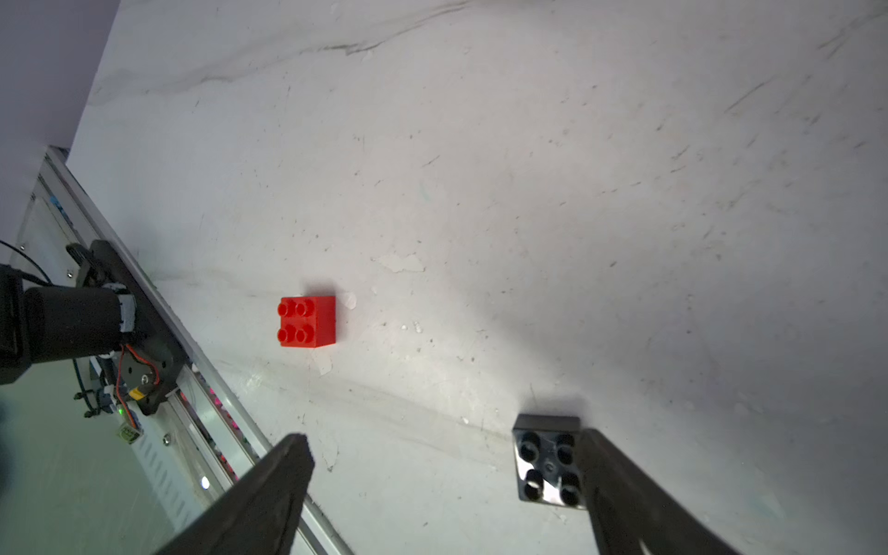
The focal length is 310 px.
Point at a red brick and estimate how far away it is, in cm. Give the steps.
Position in the image: (307, 321)
Endpoints: (280, 321), (336, 321)
Apparent size = 336 - 280 = 56 px
Physical size ~ 3.7 cm
Distance = focal length * physical size / apparent size = 310 * 3.7 / 56 = 20.5 cm
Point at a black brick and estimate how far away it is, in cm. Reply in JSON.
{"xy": [548, 461], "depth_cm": 14.5}
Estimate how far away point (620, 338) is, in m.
0.15
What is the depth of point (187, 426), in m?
0.28
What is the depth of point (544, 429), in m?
0.15
